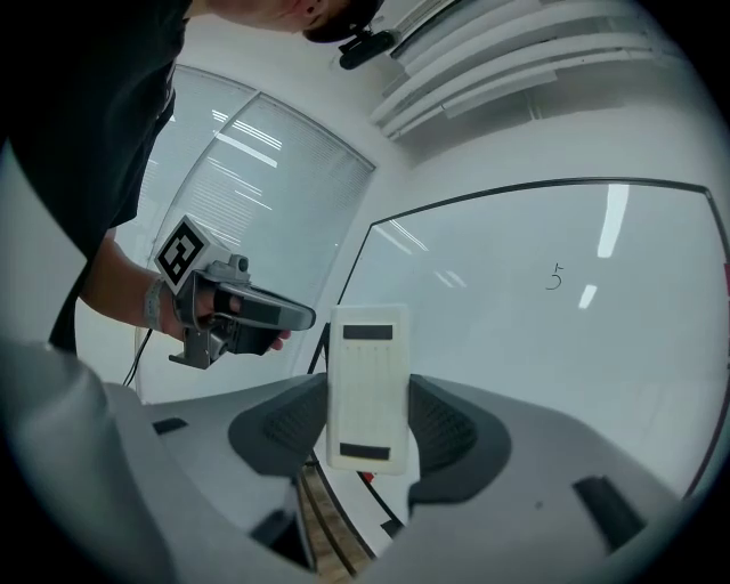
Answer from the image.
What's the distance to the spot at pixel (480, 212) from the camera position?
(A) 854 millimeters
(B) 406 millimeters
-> B
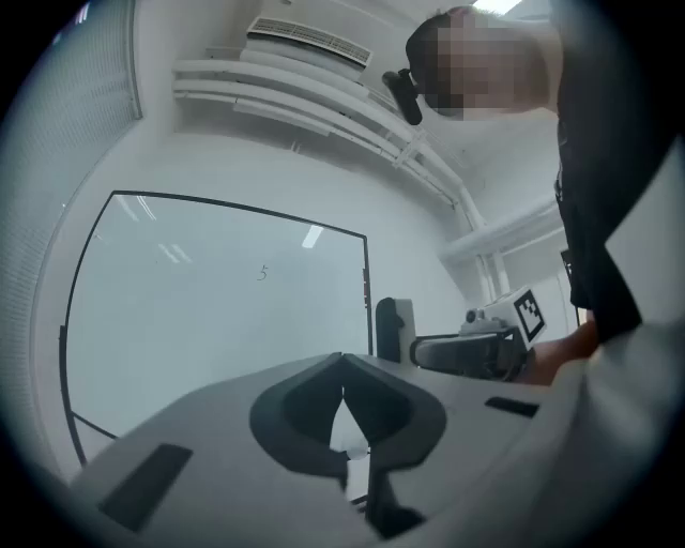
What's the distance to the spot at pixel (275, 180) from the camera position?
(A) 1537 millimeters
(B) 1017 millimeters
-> B
